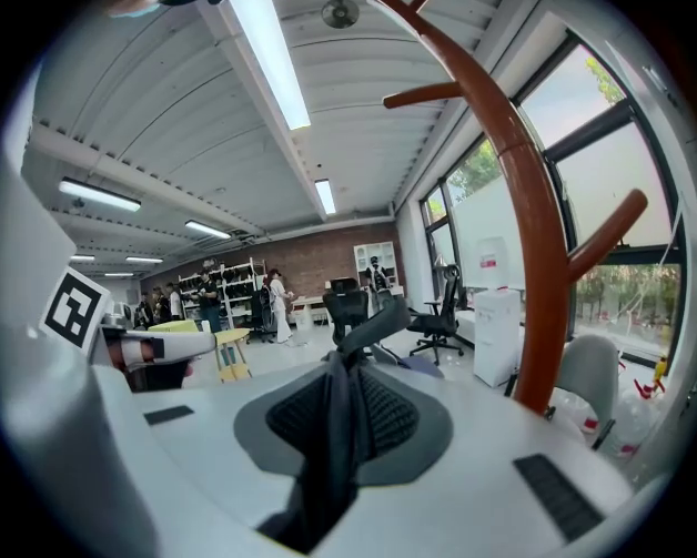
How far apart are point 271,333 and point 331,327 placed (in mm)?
1522

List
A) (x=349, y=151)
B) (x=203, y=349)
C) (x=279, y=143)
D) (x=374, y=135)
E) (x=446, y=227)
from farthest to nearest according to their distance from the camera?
1. (x=446, y=227)
2. (x=349, y=151)
3. (x=374, y=135)
4. (x=279, y=143)
5. (x=203, y=349)

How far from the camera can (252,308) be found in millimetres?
3842

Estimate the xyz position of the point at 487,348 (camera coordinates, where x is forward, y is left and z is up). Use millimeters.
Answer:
(1168, -1238, -625)

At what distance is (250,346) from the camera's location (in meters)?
3.226

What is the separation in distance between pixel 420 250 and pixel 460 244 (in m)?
1.113

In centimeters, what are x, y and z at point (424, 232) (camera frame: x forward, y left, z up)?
(350.3, -171.1, 105.3)

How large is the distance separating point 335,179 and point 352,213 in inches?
66.40

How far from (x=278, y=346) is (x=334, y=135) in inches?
146.60

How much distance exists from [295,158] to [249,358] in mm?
3316

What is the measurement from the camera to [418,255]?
3.498 m

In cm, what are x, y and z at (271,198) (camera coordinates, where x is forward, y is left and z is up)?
(299.4, 154.6, 162.2)

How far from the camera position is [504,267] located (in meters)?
1.078

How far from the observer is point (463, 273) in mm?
2455

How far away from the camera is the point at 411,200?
11.374 ft

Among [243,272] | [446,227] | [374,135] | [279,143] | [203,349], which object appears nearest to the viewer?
[203,349]

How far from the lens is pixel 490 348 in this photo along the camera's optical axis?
45.07 inches

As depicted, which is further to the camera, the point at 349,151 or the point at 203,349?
the point at 349,151

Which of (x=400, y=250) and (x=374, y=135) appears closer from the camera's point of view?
(x=374, y=135)

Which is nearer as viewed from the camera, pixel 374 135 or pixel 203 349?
pixel 203 349

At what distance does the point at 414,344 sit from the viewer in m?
2.380

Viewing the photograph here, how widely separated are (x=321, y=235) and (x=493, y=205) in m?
3.972

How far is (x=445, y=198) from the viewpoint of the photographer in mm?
2472
